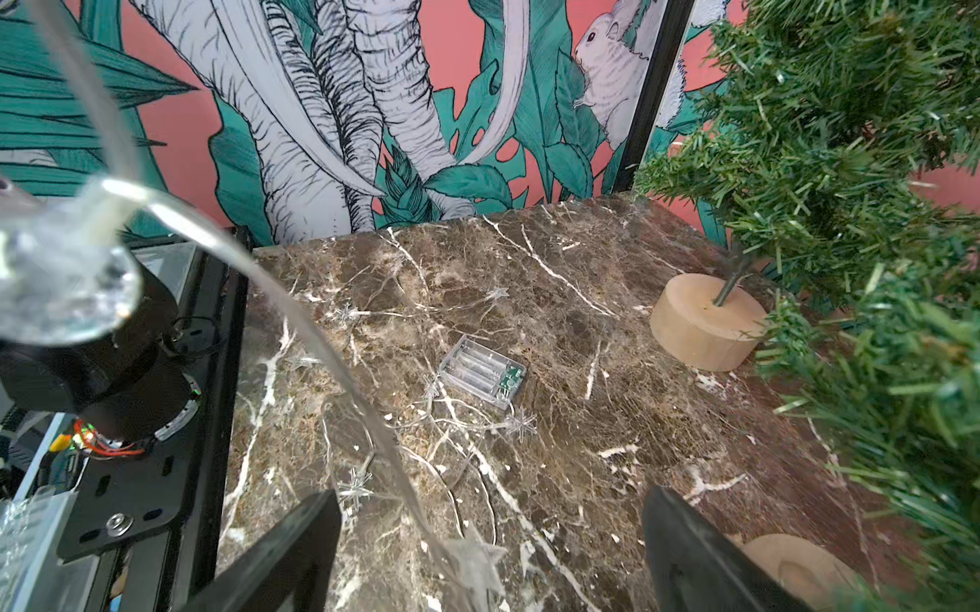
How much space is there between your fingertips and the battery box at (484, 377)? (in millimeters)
257 millimeters.

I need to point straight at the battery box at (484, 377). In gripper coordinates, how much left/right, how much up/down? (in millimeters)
Left: 3 millimeters, down: 124 millimeters.

